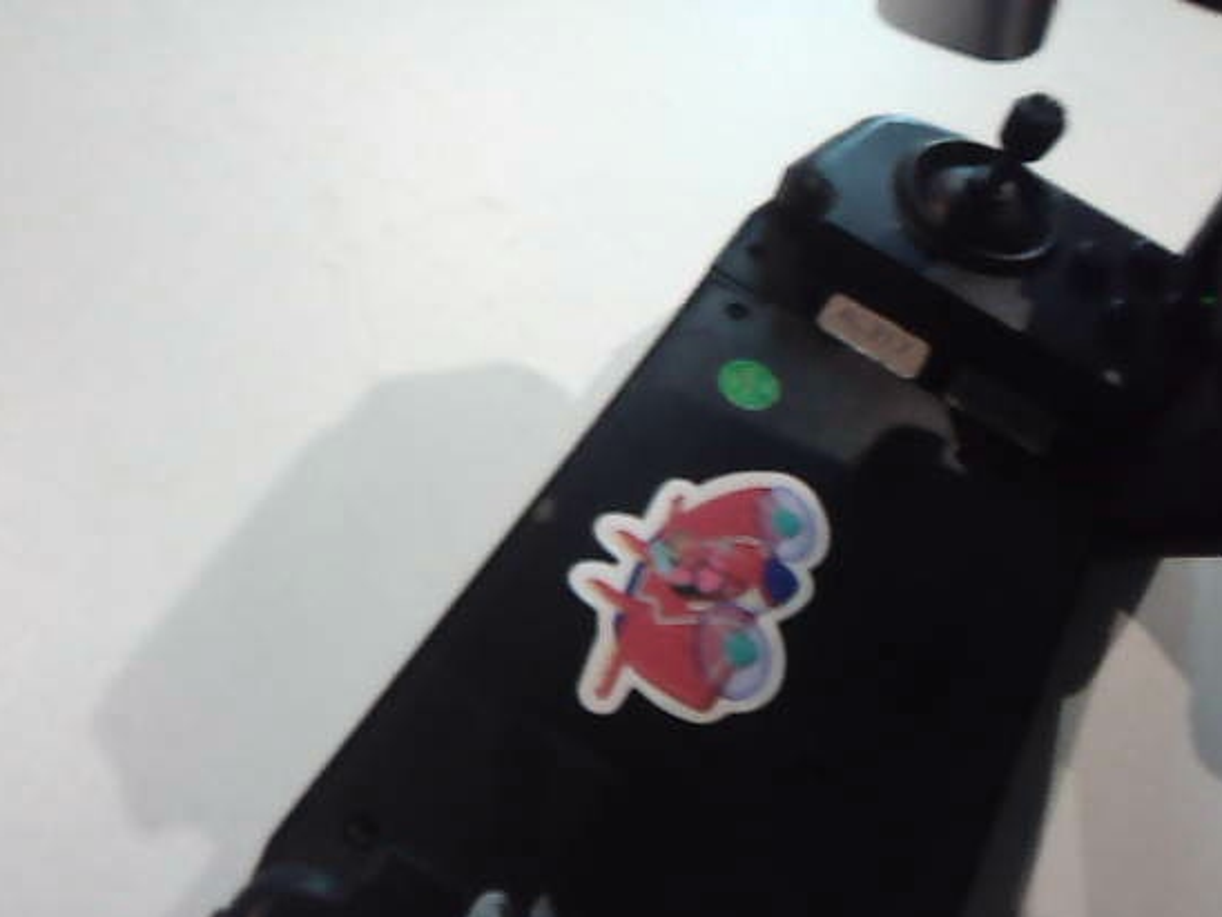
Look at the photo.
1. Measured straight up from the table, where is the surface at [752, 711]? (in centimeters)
It's 2.8 cm up.
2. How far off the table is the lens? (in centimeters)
It's 15.7 cm up.
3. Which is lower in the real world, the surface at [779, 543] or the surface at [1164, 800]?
It's the surface at [1164, 800].
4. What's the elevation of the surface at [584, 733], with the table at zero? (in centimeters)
It's 2.7 cm up.
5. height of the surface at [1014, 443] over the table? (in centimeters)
It's 3.0 cm up.
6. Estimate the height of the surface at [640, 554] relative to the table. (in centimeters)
It's 2.6 cm up.
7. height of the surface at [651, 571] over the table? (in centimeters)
It's 2.6 cm up.
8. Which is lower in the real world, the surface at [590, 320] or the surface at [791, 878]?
It's the surface at [590, 320].
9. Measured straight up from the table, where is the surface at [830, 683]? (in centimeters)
It's 2.8 cm up.
